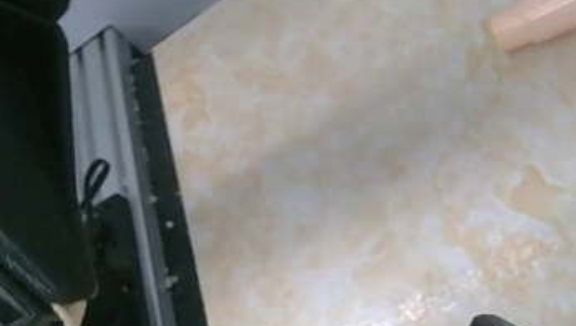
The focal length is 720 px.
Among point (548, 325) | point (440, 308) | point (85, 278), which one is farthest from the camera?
point (440, 308)

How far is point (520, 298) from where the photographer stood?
412 millimetres

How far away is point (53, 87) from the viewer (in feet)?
0.66

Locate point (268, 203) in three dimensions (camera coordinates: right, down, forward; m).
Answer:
(-0.015, 0.031, 0.541)

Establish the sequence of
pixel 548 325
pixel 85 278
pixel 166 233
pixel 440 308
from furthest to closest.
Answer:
1. pixel 166 233
2. pixel 440 308
3. pixel 548 325
4. pixel 85 278

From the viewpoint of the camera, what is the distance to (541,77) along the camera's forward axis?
47.0cm

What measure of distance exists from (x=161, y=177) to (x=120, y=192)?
0.04 m

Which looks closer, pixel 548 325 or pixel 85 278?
pixel 85 278

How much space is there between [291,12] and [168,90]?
0.13 meters

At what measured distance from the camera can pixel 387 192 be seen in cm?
49.0

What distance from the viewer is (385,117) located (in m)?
0.52

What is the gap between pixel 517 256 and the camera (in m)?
0.42

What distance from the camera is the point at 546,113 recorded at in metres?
0.46

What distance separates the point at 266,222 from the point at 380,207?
0.303 feet

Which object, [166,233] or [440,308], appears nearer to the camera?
[440,308]

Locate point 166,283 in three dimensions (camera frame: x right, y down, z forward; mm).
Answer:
(-95, 95, 559)

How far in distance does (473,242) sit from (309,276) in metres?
0.12

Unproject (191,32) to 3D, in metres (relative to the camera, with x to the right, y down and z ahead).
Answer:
(-0.089, -0.119, 0.678)

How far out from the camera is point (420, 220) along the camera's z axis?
467mm

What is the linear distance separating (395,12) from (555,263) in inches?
9.36

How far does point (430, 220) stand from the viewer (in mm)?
464

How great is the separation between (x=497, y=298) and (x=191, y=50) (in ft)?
1.22
